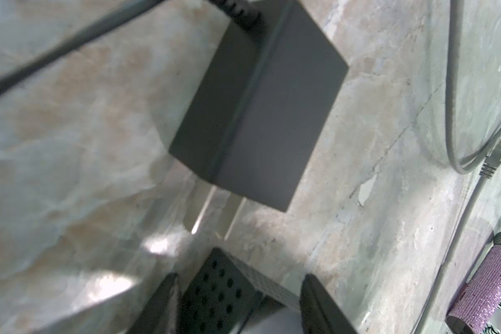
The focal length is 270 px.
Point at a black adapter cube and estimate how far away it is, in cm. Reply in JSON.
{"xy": [251, 127], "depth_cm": 6.9}
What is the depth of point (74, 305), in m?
0.08
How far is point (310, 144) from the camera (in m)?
0.08
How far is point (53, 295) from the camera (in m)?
0.07
